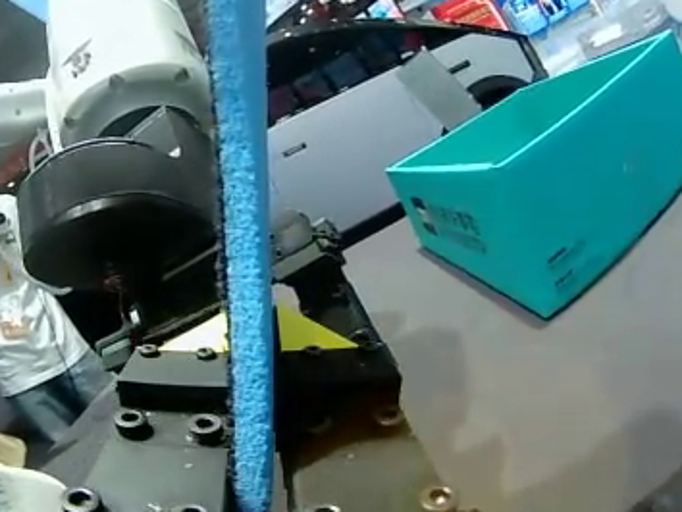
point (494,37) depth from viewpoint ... 247 cm
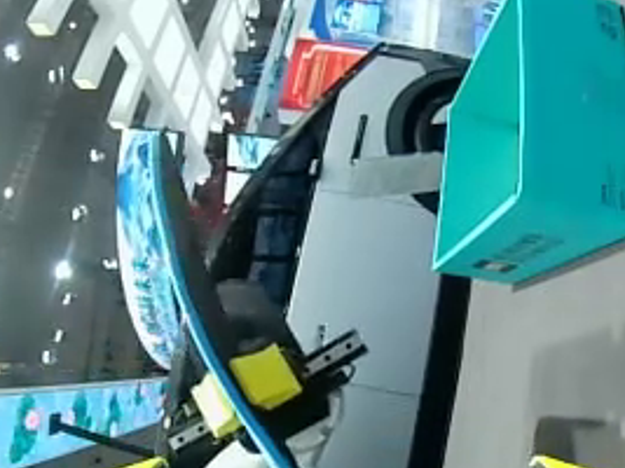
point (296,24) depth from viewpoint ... 749 cm
